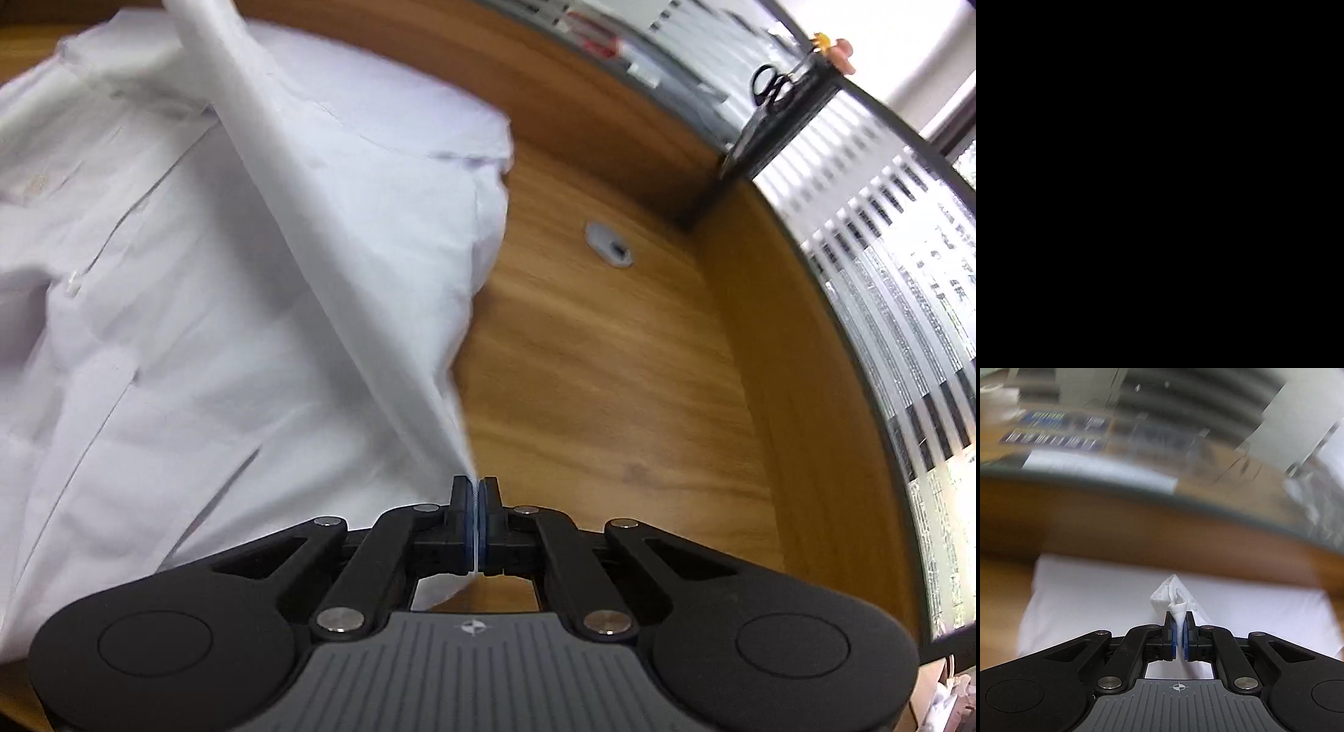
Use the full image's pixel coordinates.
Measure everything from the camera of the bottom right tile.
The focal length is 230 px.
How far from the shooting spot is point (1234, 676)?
5.9 centimetres

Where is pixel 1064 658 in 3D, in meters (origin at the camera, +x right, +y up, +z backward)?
(-0.038, -0.041, -0.076)

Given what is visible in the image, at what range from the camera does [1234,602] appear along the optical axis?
0.313 metres

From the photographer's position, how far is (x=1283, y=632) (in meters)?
0.309

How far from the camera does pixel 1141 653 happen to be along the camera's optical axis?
8.1 centimetres

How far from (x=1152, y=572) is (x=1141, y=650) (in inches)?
8.70

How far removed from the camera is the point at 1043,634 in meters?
0.206

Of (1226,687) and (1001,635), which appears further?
(1001,635)

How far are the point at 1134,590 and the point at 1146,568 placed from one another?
0.123ft

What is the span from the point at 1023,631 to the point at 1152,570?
180mm

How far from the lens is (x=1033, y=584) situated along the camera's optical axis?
0.790 feet

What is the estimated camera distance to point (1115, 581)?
27.5 cm

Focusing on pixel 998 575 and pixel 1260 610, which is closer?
pixel 998 575

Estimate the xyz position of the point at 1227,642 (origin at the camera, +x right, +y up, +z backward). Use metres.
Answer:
(0.025, -0.037, -0.083)

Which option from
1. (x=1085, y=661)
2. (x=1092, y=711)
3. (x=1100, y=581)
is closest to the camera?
(x=1092, y=711)

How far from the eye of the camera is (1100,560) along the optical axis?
285 millimetres

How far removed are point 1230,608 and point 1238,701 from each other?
0.271m
